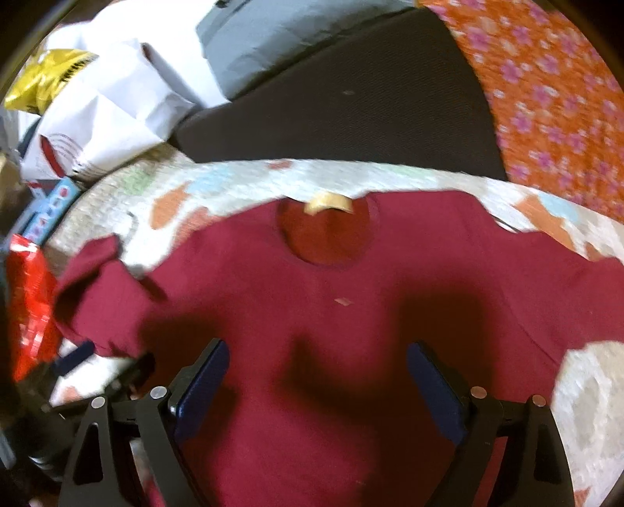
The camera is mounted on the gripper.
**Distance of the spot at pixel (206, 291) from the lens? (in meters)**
0.206 meters

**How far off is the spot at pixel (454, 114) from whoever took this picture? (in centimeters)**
23.2 centimeters

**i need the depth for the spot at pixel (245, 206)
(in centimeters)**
28.7 centimeters

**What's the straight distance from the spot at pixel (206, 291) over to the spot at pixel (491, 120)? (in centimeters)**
41.7 centimeters

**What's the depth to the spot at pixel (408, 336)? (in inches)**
6.3 inches

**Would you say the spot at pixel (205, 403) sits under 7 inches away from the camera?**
Yes

